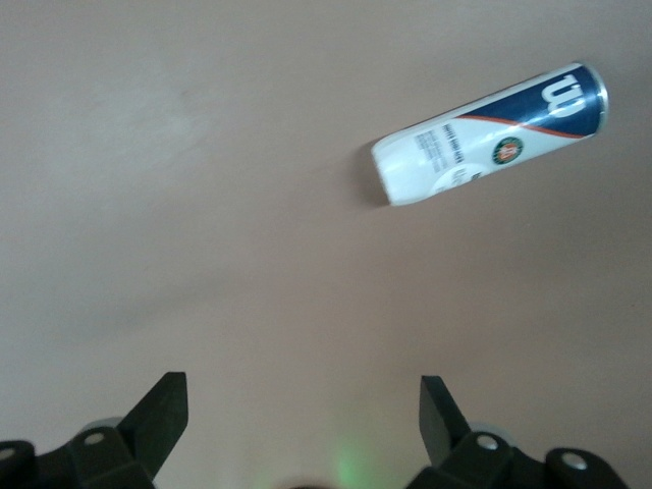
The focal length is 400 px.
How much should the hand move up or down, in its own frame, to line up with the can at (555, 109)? 172 millimeters up.
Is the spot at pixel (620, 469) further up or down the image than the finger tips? The spot at pixel (620, 469) is further down in the image.
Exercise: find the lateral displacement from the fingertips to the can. 217 millimeters right.
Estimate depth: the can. That's 358 millimeters.
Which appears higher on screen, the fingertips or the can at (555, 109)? In the shot, the can at (555, 109) appears higher than the fingertips.
